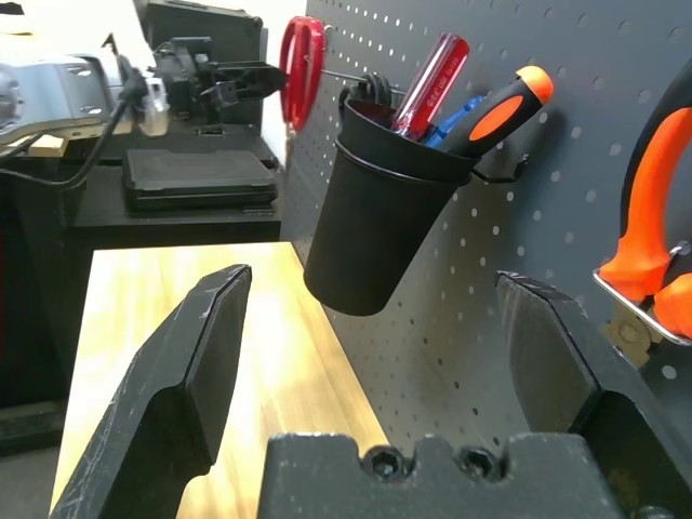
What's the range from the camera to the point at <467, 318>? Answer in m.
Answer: 0.307 m.
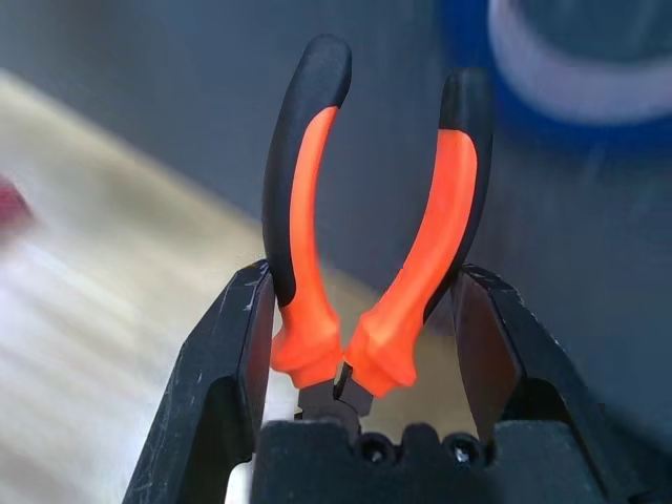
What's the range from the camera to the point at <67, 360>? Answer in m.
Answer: 0.230 m.
